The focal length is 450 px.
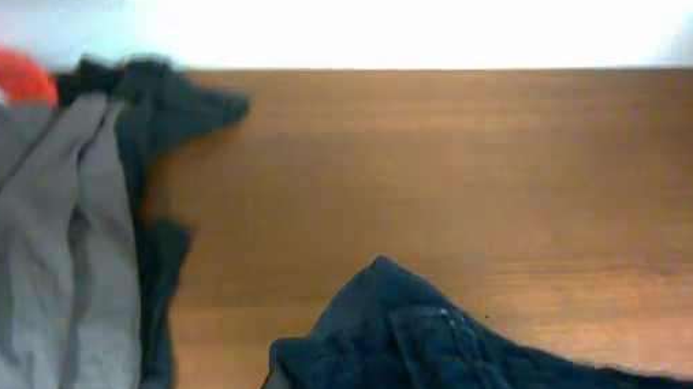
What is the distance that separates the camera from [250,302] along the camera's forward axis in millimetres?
563

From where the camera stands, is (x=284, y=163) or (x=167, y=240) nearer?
(x=167, y=240)

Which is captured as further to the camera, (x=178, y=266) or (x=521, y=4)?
(x=521, y=4)

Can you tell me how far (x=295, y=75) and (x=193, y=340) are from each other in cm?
47.5

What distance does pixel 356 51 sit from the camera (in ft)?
2.57

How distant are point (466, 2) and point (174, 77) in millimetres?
480

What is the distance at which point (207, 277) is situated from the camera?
56.9cm

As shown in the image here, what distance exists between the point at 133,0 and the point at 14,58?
206mm

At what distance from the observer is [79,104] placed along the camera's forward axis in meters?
0.59

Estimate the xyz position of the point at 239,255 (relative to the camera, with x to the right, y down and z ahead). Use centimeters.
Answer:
(-14.6, 8.4, 59.3)

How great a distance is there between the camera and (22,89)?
62.8cm

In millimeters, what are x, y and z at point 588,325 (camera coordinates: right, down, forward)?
(331, 181, 625)

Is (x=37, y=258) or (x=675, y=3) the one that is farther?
(x=675, y=3)

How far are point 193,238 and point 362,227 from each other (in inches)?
9.44

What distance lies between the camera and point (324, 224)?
640 mm

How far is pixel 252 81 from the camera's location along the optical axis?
759 millimetres

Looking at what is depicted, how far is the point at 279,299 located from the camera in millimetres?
571

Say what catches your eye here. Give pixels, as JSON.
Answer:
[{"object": "cloth", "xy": [474, 377]}]
